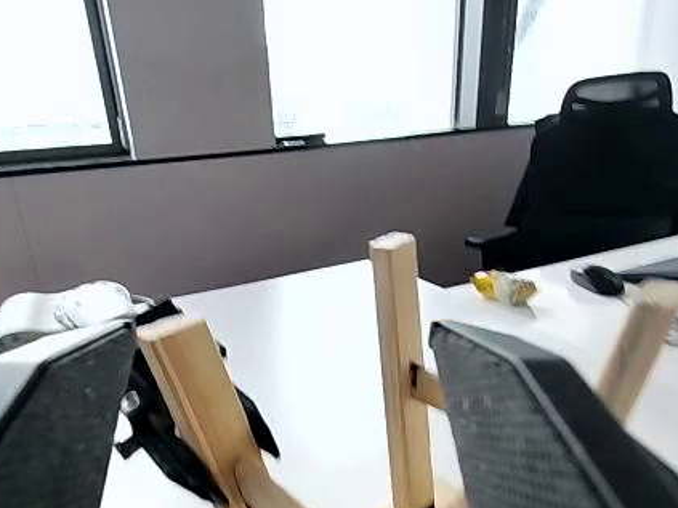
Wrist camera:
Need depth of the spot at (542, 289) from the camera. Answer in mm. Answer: 866 mm
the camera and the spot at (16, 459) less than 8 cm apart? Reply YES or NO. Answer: YES
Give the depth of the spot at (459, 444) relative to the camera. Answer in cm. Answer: 9.0 cm
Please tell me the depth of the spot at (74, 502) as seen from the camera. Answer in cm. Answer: 6.9 cm
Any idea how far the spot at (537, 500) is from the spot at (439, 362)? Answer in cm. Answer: 3.8 cm
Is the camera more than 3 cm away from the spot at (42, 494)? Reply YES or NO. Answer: YES
